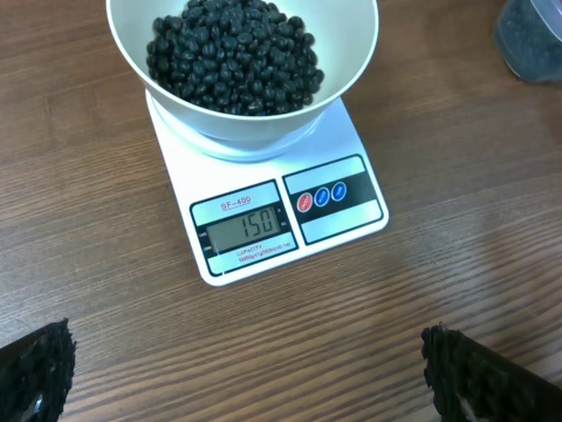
Q: Has the surface at 389,168 got more than 80 cm of space between it and the camera? Yes or no?
A: No.
Q: Please report the distance between the lens and the surface at 169,258. (in centimetres)
A: 28.0 cm from the camera.
Q: What's the distance to the surface at 377,382 from the camera position in centimetres?
A: I'd estimate 28.0 cm.
Q: How far off is the surface at 170,80 from whoever took this picture in centimetres?
A: That's 26.6 cm.
Q: Let me know whether the surface at 53,82 is farther from the camera than 20 cm. Yes or no?
A: Yes.
Q: The surface at 163,290 vs the surface at 76,38: is the first one nearer the camera? Yes or no?
A: Yes.
